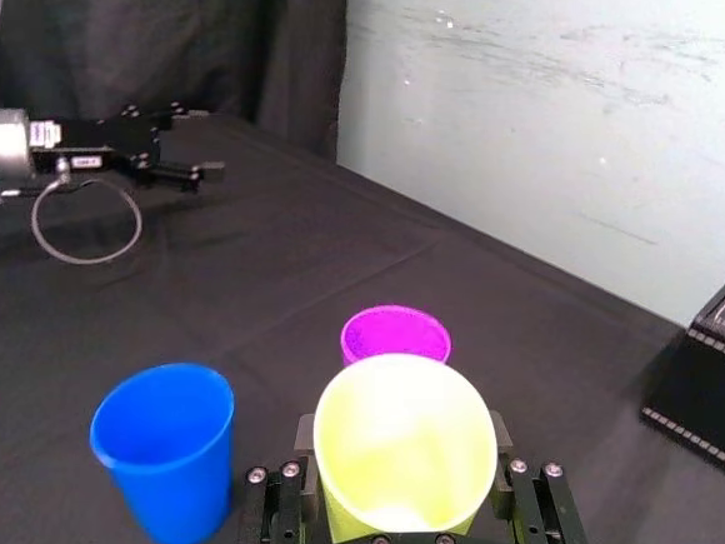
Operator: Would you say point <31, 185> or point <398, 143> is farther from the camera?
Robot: point <398, 143>
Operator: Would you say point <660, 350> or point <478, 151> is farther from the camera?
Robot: point <478, 151>
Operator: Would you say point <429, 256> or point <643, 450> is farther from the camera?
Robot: point <429, 256>
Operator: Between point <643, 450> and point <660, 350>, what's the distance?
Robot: 12.3 centimetres
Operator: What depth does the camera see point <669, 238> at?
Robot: 66.9 centimetres
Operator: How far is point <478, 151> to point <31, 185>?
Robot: 66.6 centimetres
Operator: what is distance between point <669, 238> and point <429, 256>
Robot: 38.0 centimetres
